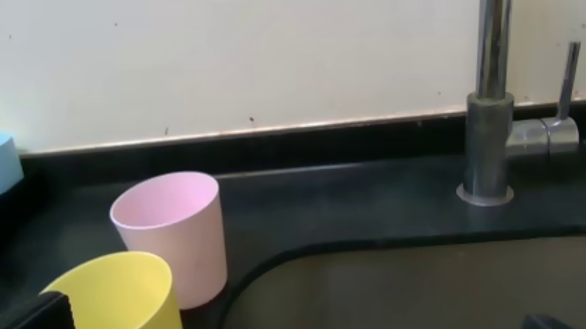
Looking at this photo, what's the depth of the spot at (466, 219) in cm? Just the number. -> 36.5
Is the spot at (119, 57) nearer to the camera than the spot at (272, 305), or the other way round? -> spot at (272, 305)
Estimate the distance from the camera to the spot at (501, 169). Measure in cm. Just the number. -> 37.9
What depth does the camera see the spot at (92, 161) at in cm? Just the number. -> 53.4
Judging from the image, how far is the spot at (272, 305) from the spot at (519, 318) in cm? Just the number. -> 17.4
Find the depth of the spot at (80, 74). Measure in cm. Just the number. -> 51.9
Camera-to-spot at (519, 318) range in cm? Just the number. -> 31.3
